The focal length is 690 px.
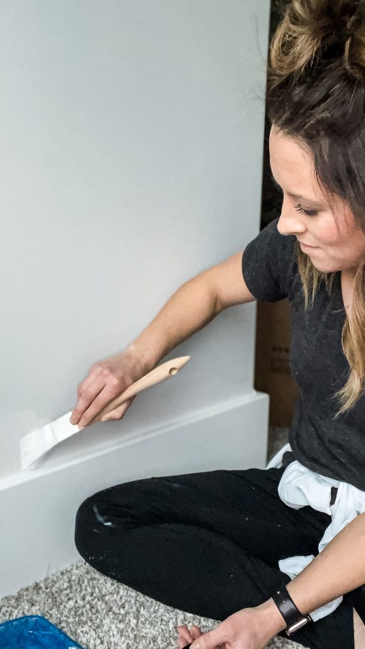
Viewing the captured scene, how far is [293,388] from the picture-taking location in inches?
68.7

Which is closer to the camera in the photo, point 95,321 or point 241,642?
point 241,642

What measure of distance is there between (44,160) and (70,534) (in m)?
0.64

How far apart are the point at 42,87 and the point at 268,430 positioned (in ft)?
3.42

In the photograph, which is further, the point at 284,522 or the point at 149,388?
the point at 149,388

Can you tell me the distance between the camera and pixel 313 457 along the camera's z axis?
1050mm

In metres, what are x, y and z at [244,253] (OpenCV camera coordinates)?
(0.10, -0.12, 1.13)

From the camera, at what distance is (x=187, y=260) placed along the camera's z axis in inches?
50.2

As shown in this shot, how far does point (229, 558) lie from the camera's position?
101cm

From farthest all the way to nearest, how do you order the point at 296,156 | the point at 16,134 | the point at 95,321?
the point at 95,321
the point at 16,134
the point at 296,156

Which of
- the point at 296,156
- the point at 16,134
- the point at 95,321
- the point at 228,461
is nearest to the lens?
the point at 296,156

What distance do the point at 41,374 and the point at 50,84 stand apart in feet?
1.46

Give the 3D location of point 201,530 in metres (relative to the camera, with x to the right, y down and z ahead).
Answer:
(0.03, 0.31, 1.05)

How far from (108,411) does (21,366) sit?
0.50 ft

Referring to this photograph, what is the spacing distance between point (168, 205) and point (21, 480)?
0.53 metres

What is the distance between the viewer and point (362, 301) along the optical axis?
910 mm

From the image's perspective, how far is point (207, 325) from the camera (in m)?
1.35

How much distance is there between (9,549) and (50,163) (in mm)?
622

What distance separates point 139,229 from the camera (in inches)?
46.6

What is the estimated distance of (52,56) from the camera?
1.00 m

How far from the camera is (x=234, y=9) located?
1.23 m

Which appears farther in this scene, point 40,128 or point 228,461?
point 228,461

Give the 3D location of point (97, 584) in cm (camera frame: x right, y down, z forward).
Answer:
(-15, 44, 118)
